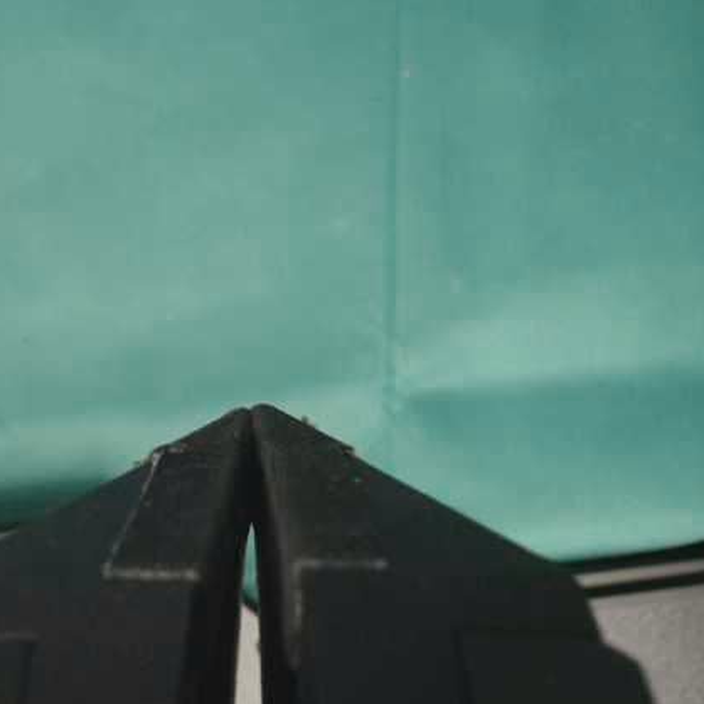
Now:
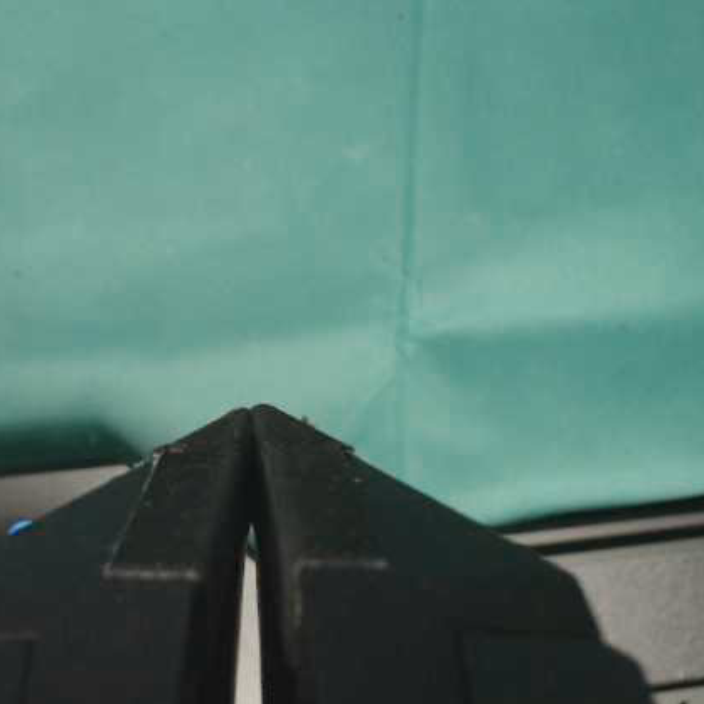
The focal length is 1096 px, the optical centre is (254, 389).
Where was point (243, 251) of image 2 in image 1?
[236, 317]
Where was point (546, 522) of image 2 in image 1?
hidden
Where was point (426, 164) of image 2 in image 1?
[407, 233]
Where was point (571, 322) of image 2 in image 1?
[550, 380]
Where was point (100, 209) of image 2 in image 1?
[102, 279]
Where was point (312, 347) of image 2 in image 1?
[303, 406]
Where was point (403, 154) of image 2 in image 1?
[384, 224]
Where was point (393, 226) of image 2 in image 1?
[377, 291]
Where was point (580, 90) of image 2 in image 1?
[548, 163]
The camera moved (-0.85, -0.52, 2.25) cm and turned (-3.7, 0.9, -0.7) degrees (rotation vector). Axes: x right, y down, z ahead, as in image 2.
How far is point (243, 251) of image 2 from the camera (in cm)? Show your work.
Match in image 1: (236, 317)
Lens distortion: small
Corrected for the turn = (236, 317) rotated by (3.7, -0.9, 0.7) degrees = (220, 245)
Shift in x = 220 - 243 = -23 px
Pixels from centre = 220 - 254 = -34 px
Depth = (focal length × move right - pixels from centre × move ahead) / shift = (1096 × (-0.85) - (-34) × 2.25) / (-23) = (-931.6 - (-76.5)) / (-23) = -855.1 / (-23) = 37.2 cm
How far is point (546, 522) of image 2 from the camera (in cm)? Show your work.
Match in image 1: hidden, so can't triangulate
Depth by eye ≈ 44.3 cm
